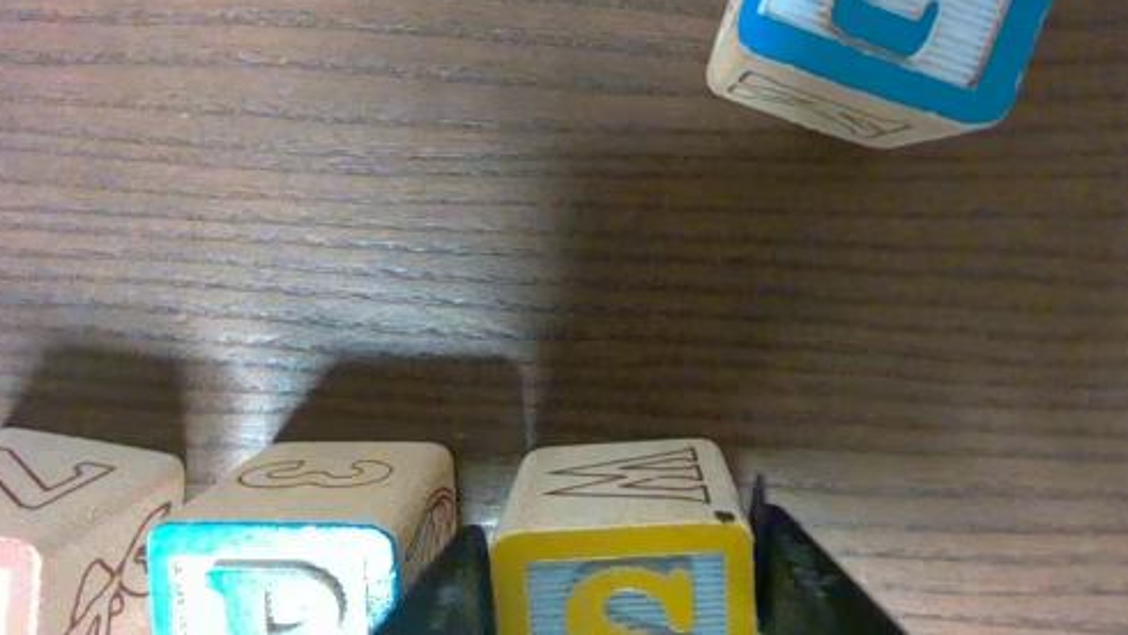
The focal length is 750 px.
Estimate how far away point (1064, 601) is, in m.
0.114
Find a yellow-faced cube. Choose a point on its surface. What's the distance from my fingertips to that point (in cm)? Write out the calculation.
Where the fingertips would meet: at (601, 583), depth: about 9.5 cm
Yellow-faced cube: at (622, 551), depth: about 8.3 cm
Ahead = object depth - fingertip depth = 8.3 - 9.5 = -1.2 cm
Right of the fingertips: about 0.2 cm
Down from the fingertips: about -0.8 cm
Distance = sqrt(ahead^2 + right^2 + down^2) = sqrt((-1.2)^2 + 0.2^2 + (-0.8)^2) = 1.5 cm
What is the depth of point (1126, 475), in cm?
11.1
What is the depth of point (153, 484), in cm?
10.7
